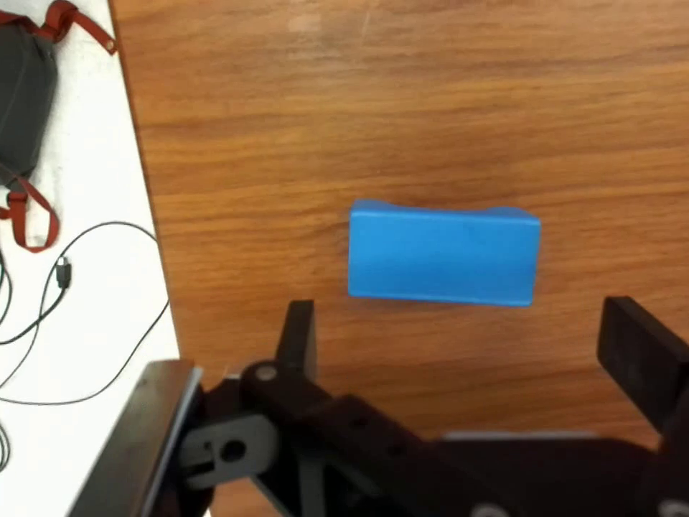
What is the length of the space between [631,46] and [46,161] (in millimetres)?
1134

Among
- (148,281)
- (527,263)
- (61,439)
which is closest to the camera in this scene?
(527,263)

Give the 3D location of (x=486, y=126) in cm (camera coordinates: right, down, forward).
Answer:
(5.1, -4.7, 18.5)

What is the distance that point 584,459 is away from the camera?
8.8cm

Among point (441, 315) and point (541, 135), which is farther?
point (441, 315)

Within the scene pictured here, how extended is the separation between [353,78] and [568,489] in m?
0.15

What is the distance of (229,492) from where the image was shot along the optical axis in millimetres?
243

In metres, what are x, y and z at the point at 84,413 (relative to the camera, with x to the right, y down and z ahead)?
(-0.583, 0.350, 1.218)

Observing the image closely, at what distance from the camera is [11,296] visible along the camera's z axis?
115.8cm

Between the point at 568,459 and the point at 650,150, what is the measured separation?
136 millimetres

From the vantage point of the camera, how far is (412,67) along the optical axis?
184 mm

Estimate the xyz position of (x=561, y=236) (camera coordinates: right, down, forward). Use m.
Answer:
(0.081, -0.008, 0.191)

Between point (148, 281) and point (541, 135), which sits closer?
point (541, 135)

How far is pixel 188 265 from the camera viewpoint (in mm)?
212

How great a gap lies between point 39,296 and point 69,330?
0.309 feet

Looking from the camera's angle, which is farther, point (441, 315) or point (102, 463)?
point (441, 315)

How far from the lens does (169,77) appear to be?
0.20 metres

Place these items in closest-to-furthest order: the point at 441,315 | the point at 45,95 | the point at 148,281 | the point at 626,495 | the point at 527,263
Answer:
the point at 626,495 → the point at 527,263 → the point at 441,315 → the point at 45,95 → the point at 148,281

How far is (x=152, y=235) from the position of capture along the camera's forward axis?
1098mm

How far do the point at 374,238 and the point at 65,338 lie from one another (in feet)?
3.87

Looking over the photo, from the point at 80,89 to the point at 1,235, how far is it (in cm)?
35.5

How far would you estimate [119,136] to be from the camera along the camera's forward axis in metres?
1.05

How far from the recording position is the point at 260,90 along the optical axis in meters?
0.19
